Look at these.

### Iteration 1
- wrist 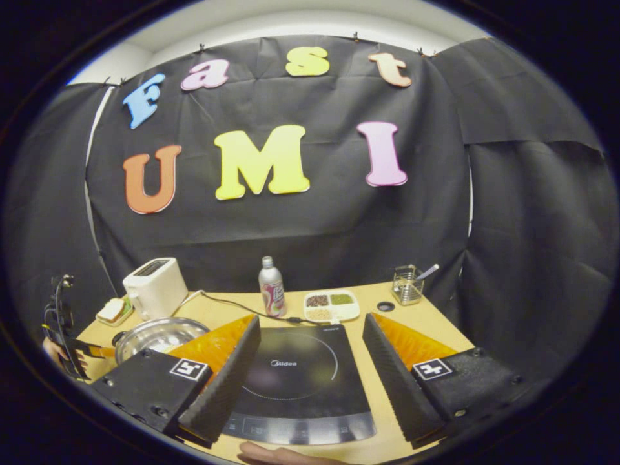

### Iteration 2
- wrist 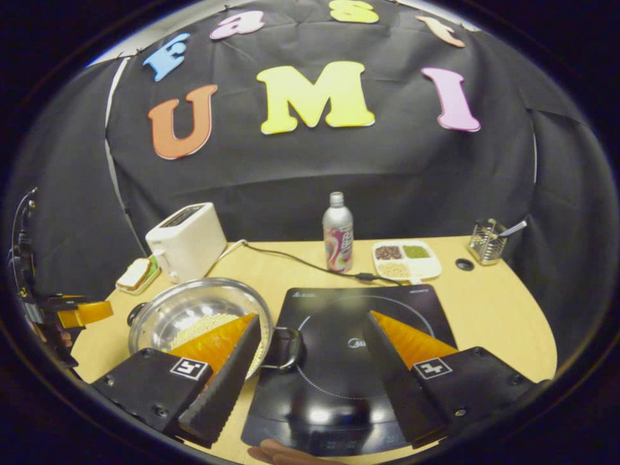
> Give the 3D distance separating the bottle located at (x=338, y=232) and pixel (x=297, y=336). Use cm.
~25 cm
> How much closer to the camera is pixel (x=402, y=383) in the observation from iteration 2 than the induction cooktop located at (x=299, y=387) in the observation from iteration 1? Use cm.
19 cm
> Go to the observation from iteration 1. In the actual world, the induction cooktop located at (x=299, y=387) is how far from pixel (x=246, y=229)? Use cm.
~63 cm
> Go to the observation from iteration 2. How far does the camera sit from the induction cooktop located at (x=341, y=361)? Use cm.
~22 cm
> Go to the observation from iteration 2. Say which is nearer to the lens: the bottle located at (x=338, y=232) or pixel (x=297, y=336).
pixel (x=297, y=336)
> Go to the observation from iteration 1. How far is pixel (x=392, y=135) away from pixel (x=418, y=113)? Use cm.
~21 cm
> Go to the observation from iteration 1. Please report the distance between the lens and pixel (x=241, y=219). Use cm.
~75 cm
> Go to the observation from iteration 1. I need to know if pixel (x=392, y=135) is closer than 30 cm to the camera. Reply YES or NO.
NO
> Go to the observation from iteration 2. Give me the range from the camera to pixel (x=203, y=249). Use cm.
~50 cm
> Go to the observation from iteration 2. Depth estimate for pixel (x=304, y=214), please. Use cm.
~69 cm
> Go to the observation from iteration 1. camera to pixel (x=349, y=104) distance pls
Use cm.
~68 cm
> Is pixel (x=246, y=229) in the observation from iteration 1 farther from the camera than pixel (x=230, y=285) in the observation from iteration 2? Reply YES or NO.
YES
